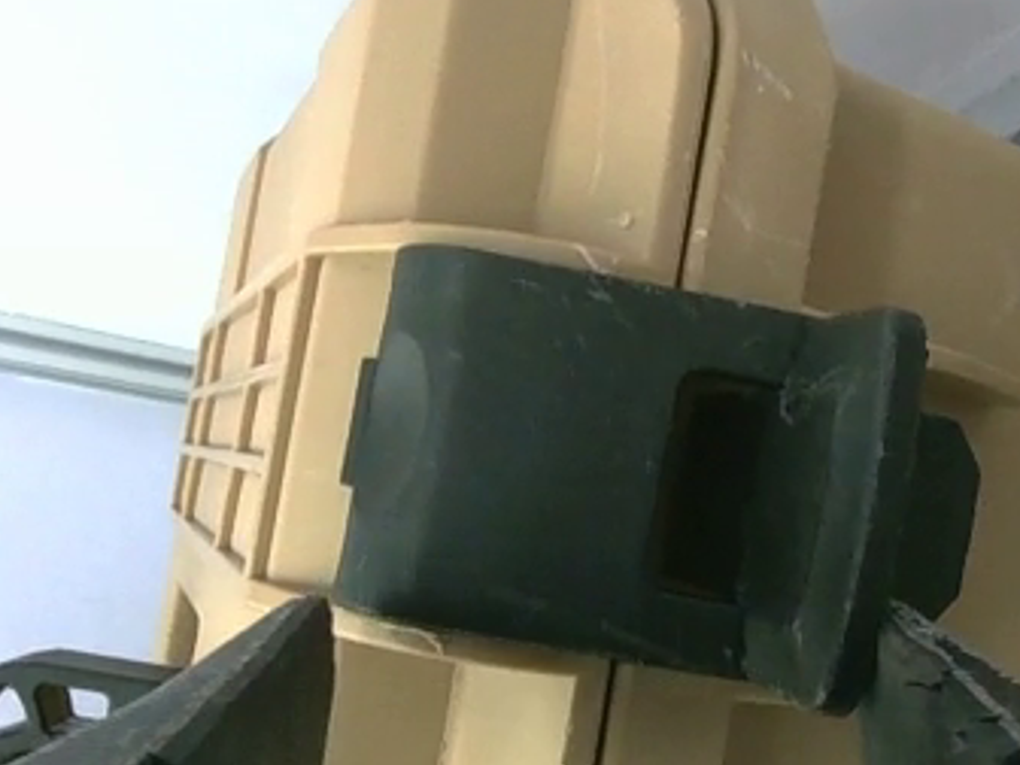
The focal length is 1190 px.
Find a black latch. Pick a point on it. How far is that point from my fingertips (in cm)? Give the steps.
Where the fingertips would meet: at (588, 631), depth ≈ 14.9 cm
Black latch: at (642, 472), depth ≈ 16.1 cm
Forward = object depth − fingertip depth = 16.1 − 14.9 = 1.2 cm
Right of the fingertips ≈ 0.7 cm
Down from the fingertips ≈ -2.0 cm
Straight-line distance = √(forward² + right² + down²) = √(1.2² + 0.7² + (-2.0)²) = 2.4 cm
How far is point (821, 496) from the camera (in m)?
0.15
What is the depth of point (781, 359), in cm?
16.2
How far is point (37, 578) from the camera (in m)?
0.72
